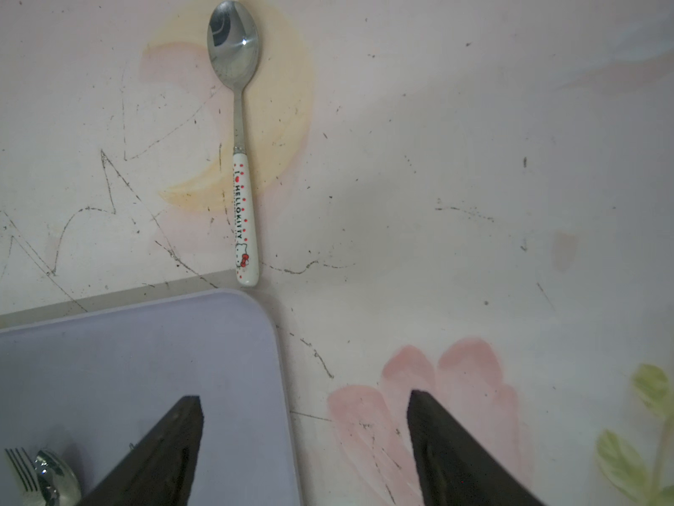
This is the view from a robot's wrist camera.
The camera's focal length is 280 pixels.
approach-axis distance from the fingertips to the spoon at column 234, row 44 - 15.2 cm
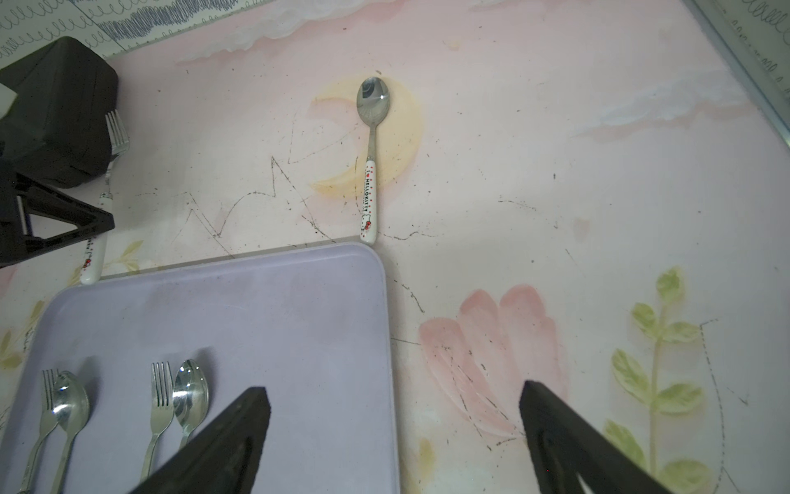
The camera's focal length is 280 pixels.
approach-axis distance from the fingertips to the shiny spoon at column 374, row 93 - 25.9 cm
